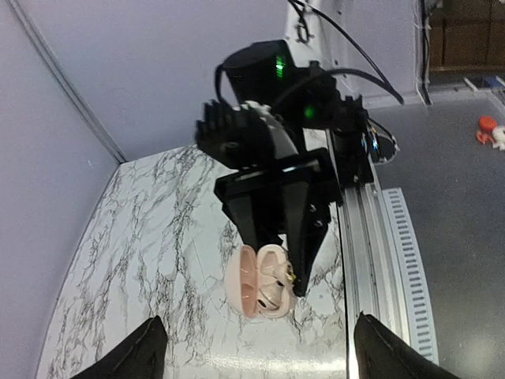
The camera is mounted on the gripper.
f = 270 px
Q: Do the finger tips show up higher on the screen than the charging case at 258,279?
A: no
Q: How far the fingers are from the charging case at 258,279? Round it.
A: 3 inches
